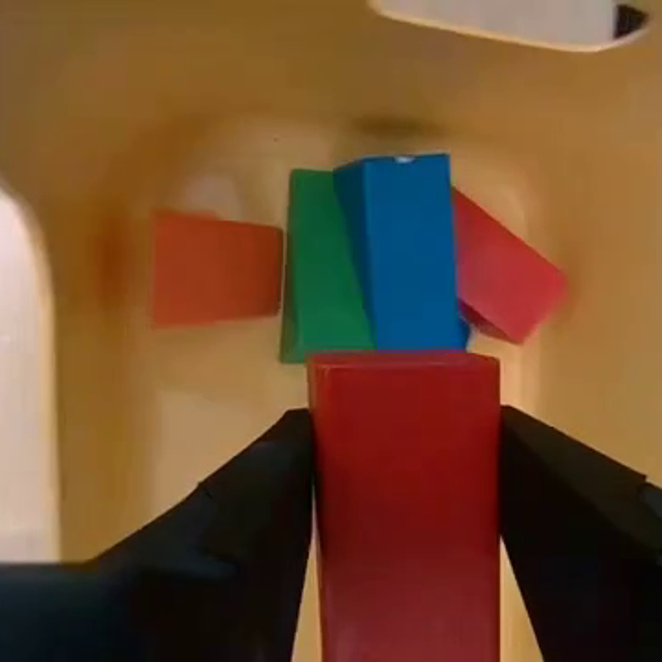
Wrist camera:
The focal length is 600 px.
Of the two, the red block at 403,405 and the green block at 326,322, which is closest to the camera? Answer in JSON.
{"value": "red block"}

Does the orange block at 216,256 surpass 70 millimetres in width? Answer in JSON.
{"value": false}

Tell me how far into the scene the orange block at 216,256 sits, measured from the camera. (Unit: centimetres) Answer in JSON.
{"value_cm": 18.5}

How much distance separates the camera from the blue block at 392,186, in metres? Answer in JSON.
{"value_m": 0.182}

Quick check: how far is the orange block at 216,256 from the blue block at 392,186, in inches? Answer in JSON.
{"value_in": 2.3}

